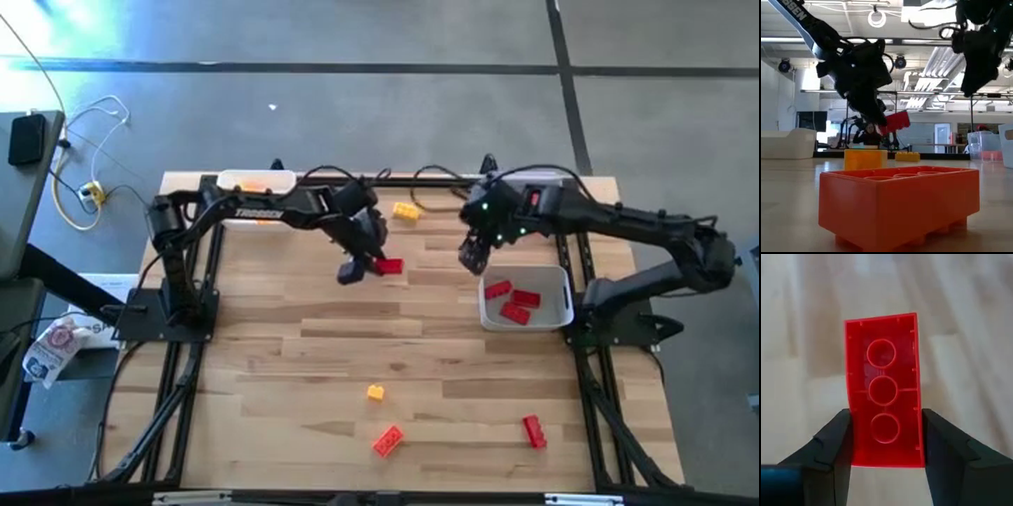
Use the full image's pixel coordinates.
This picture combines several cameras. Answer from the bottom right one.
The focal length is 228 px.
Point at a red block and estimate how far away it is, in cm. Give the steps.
Pixel: (884, 390)
Opposite edges: (879, 317), (887, 467)
Apparent span = sqrt((887 - 879)^2 + (467 - 317)^2) = 150 px
True span: about 6.5 cm
Distance = focal length * true span / apparent span = 228 * 6.5 / 150 = 9.9 cm
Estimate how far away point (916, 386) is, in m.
0.097
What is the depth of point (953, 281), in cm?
27.3
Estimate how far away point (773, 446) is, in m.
0.165
